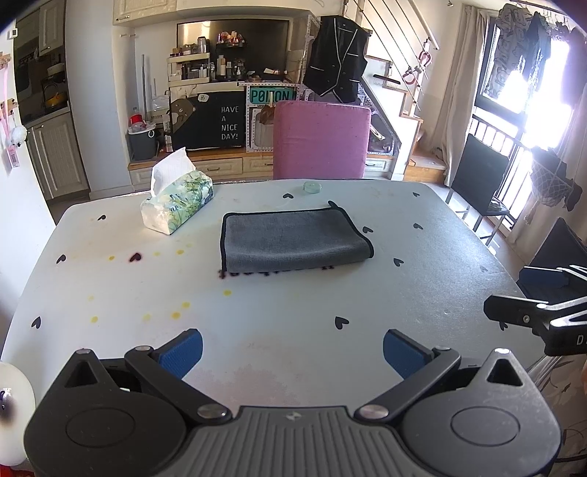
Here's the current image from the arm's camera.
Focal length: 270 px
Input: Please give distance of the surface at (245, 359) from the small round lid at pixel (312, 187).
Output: about 50 cm
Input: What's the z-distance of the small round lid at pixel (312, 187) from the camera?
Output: about 72 cm
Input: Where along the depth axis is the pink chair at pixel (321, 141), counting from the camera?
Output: about 185 cm
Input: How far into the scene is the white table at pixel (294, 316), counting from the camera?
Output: about 44 cm
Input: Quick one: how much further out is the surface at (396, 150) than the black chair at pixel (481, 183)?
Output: about 83 cm
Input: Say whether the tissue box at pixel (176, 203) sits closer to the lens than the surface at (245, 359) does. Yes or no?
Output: no
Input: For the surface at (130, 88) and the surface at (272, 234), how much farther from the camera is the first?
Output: about 106 cm
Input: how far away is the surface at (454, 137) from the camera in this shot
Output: about 236 cm
